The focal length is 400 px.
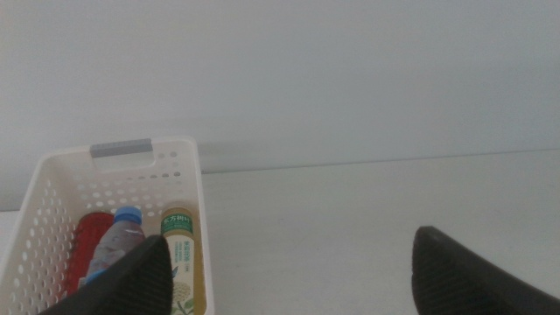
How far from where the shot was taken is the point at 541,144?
2.388 ft

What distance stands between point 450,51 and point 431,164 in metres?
0.205

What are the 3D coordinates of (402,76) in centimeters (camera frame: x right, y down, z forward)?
(17.9, -12.6, 59.9)

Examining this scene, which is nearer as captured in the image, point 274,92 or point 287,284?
point 287,284

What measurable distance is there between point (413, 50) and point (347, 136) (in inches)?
6.74

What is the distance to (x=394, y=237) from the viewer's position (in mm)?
574

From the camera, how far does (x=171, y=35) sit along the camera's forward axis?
0.517m

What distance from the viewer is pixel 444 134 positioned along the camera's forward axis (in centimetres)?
68.5

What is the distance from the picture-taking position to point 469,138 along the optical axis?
69.9 cm

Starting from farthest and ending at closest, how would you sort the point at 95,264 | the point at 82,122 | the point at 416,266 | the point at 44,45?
the point at 82,122, the point at 44,45, the point at 95,264, the point at 416,266

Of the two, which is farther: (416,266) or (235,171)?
(235,171)

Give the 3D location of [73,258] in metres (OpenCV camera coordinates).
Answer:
(-0.253, 0.119, 0.478)

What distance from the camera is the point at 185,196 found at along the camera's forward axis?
559 millimetres

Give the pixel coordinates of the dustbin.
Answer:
[189,175]

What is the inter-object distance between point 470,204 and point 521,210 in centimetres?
7.6

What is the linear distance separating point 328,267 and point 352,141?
232 millimetres

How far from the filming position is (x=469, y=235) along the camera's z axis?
576 millimetres

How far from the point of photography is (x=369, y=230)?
1.911 ft
